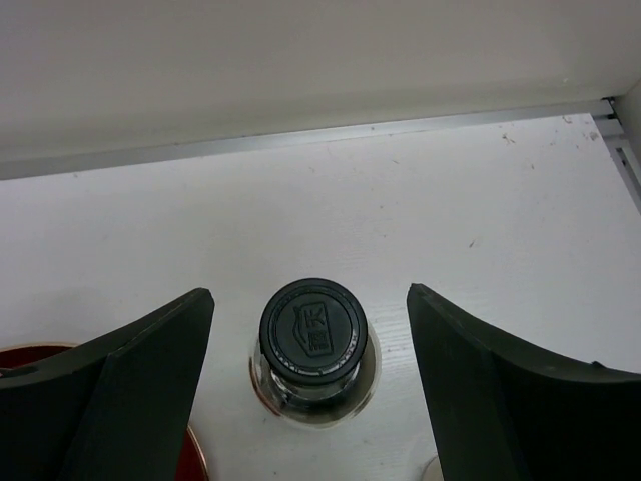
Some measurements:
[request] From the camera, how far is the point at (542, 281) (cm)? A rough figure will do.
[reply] 38
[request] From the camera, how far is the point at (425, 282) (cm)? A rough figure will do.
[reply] 38
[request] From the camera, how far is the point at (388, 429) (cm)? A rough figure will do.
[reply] 33
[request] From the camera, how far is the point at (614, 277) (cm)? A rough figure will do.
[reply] 38
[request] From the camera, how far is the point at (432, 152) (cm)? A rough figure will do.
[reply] 43
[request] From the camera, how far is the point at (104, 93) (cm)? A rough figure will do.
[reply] 36
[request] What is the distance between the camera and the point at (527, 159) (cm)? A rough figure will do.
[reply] 43
